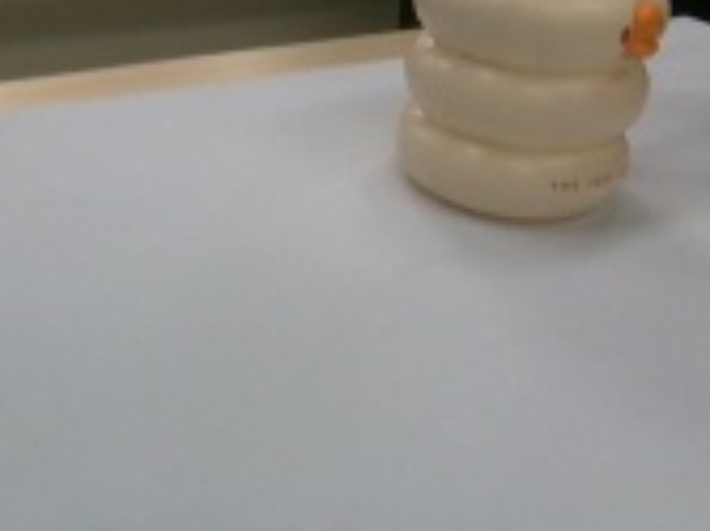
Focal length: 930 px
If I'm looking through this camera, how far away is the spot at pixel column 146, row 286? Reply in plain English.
Along the camera's viewing axis, the spot at pixel column 146, row 286 is 32.3cm out.
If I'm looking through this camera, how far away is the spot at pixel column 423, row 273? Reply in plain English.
Along the camera's viewing axis, the spot at pixel column 423, row 273 is 35.0cm out.
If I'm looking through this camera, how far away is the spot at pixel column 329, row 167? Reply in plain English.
Along the camera's viewing axis, the spot at pixel column 329, row 167 is 42.5cm out.
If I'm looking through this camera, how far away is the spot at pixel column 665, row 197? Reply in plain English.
Along the camera's viewing axis, the spot at pixel column 665, row 197 is 43.3cm out.
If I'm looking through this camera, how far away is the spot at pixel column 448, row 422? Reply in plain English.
Along the camera's viewing axis, the spot at pixel column 448, row 422 is 27.6cm out.
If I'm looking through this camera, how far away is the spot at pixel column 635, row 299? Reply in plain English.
Along the camera's viewing axis, the spot at pixel column 635, row 299 is 35.0cm out.
